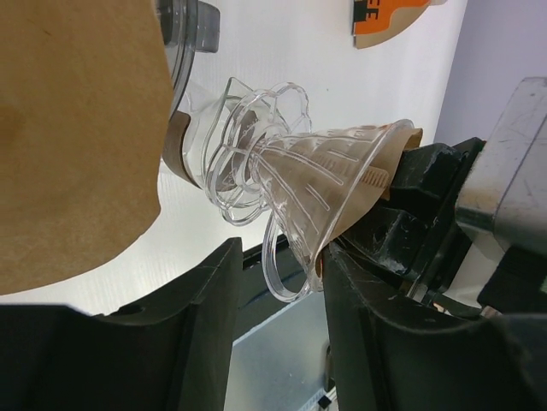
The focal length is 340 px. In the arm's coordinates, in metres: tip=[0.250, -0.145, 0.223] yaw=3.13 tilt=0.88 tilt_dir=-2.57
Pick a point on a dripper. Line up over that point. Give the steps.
Dripper: pixel (253, 153)
Going straight down, the gripper lands at: (109, 156)
Offset right in the picture ≈ 0.043 m
Offset up in the picture ≈ 0.021 m
Picture right, in the arm's axes = (cos(yaw), sin(yaw)) = (cos(3.13), sin(3.13)) = (-1.000, 0.012)
Picture up, in the arm's axes = (-sin(yaw), cos(yaw)) = (-0.012, -1.000)
Move = offset right · picture right + offset up · picture up = 0.043 · (-1.000, 0.012) + 0.021 · (-0.012, -1.000) = (-0.043, -0.020) m
New position = tip + move = (0.250, -0.145) + (-0.043, -0.020) = (0.207, -0.165) m
Length of the move = √((-0.043)² + (-0.020)²) = 0.047 m
Lined up to begin with (within 0.02 m)? 0.047 ≥ 0.02, so no
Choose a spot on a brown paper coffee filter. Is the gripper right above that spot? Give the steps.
Brown paper coffee filter: pixel (86, 96)
Going straight down, the gripper lands at: (109, 156)
Offset right in the picture ≈ -0.067 m
Offset up in the picture ≈ 0.071 m
Picture right, in the arm's axes = (cos(yaw), sin(yaw)) = (cos(3.13), sin(3.13)) = (-1.000, 0.012)
Picture up, in the arm's axes = (-sin(yaw), cos(yaw)) = (-0.012, -1.000)
Move = offset right · picture right + offset up · picture up = -0.067 · (-1.000, 0.012) + 0.071 · (-0.012, -1.000) = (0.066, -0.072) m
New position = tip + move = (0.250, -0.145) + (0.066, -0.072) = (0.316, -0.217) m
Length of the move = √(0.066² + (-0.072)²) = 0.098 m
Lined up (within 0.02 m)? 0.098 ≥ 0.02, so no
